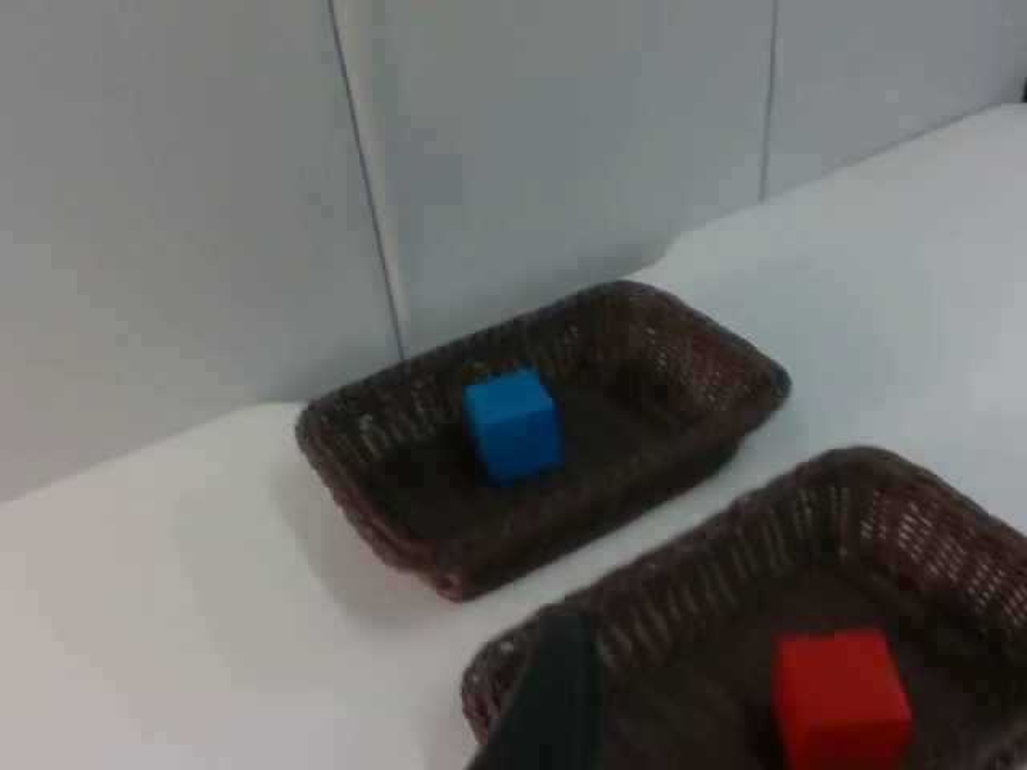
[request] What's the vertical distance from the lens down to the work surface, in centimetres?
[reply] About 45.8 cm.
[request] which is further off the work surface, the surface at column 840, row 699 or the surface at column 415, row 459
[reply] The surface at column 840, row 699.
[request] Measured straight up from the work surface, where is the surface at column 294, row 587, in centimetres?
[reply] About 0.0 cm.
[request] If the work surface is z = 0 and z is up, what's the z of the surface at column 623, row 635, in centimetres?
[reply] About 3.5 cm.
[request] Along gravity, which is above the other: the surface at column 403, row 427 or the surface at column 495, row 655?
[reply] The surface at column 495, row 655.
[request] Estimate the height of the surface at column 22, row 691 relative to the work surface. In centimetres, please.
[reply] About 0.0 cm.
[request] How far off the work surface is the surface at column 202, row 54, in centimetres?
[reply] About 26.6 cm.
